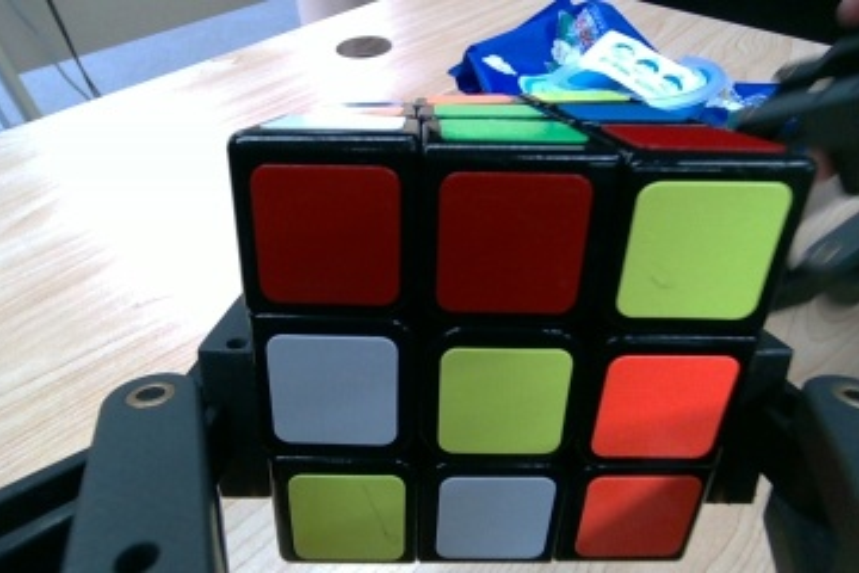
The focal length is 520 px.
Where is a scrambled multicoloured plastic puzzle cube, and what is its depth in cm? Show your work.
Pixel: (511, 256)
Opposite edges: (254, 329), (759, 329)
Size in the image = 759 - 254 = 505 px
True size ≈ 6.5 cm
Depth = focal length · true size / size in the image = 520 · 6.5 / 505 = 6.7 cm
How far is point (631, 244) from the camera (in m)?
0.061
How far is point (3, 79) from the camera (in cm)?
128.0
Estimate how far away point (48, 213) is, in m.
0.301
